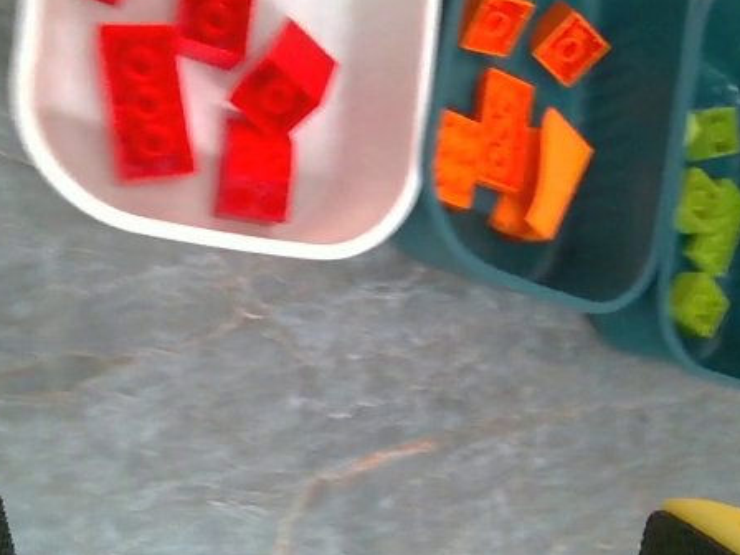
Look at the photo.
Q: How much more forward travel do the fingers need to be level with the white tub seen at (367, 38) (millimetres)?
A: The white tub seen at (367, 38) is 275 mm ahead.
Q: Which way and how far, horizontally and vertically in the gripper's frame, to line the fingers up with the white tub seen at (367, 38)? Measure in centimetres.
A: The alignment correction needed for the white tub seen at (367, 38) in the gripper's own frame is 2.0 cm to the right and 4.3 cm up.
